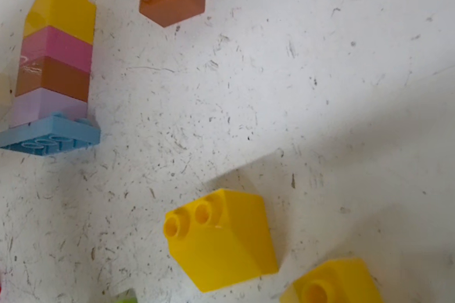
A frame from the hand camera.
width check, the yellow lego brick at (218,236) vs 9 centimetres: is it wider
No
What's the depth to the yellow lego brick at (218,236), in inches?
Approximately 5.9 inches
